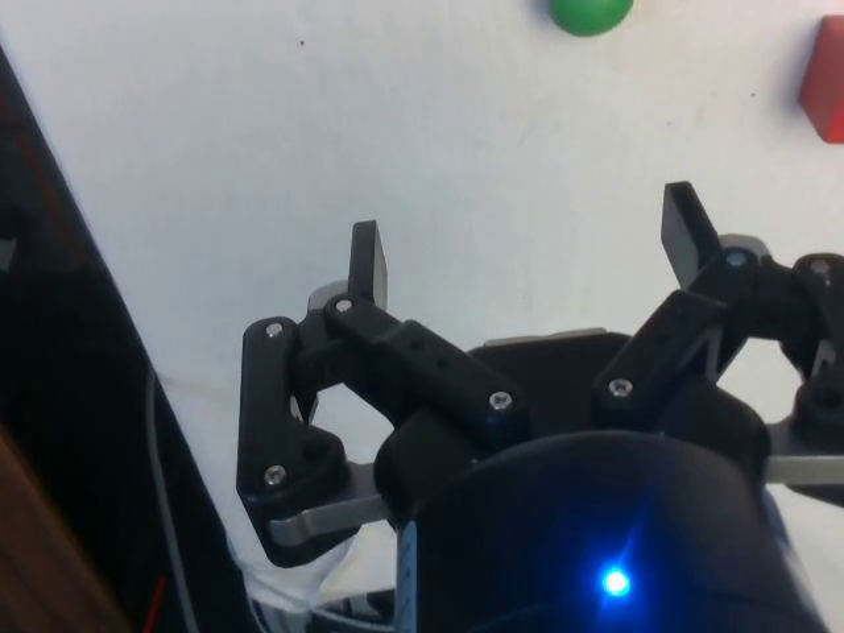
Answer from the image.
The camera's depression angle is 48°.
